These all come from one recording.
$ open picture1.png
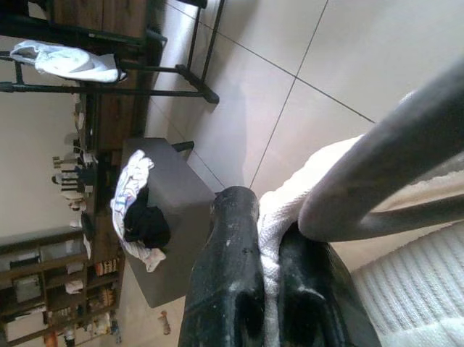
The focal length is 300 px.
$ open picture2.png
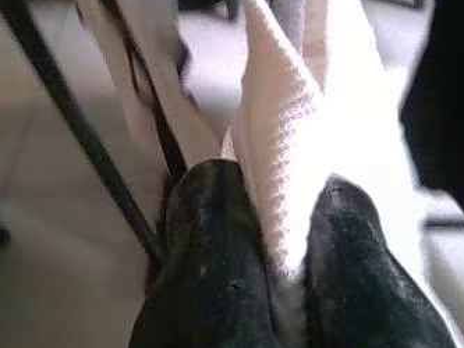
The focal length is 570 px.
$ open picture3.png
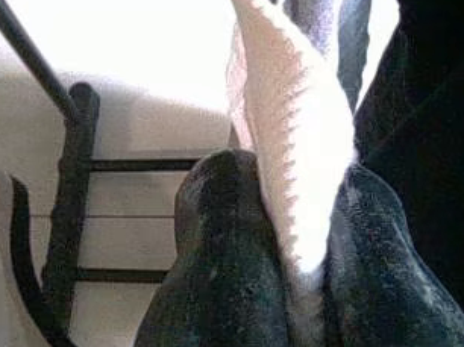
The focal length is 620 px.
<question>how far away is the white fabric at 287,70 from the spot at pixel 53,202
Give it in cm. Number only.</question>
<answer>74.0</answer>
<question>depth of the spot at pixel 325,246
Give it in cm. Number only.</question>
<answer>6.8</answer>
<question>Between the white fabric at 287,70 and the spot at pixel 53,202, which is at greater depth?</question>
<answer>spot at pixel 53,202</answer>
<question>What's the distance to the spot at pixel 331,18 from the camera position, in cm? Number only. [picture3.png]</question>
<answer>8.5</answer>
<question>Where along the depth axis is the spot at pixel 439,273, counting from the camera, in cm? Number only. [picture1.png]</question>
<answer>7.4</answer>
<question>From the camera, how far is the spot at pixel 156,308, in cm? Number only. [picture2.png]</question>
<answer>6.5</answer>
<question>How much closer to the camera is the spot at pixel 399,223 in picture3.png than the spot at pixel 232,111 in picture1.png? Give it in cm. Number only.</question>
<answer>99.7</answer>
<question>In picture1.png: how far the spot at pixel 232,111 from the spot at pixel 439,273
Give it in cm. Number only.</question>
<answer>102.4</answer>
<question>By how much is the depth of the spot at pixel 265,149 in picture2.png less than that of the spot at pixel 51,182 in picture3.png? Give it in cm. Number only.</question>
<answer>70.2</answer>
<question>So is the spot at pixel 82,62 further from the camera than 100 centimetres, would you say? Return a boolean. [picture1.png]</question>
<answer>false</answer>
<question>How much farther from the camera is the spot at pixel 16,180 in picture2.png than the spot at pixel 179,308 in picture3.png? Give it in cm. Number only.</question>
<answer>79.1</answer>
